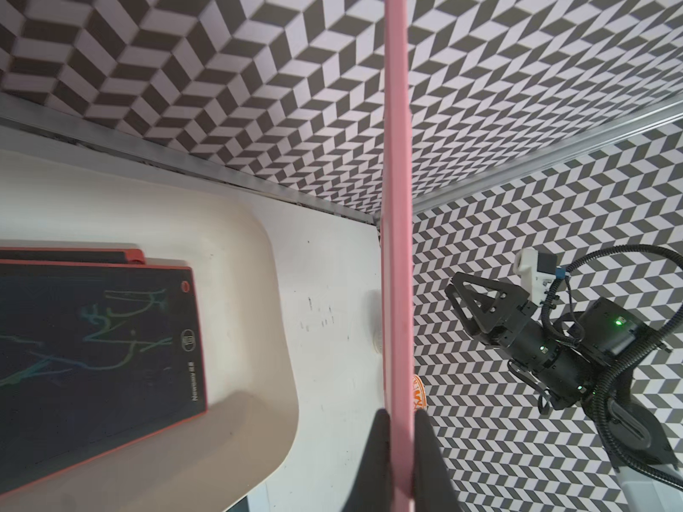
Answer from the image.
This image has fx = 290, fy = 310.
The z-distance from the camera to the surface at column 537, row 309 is thirty-six centimetres.
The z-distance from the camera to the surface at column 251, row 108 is thirty-three centimetres.
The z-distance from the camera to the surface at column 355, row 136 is forty-four centimetres.
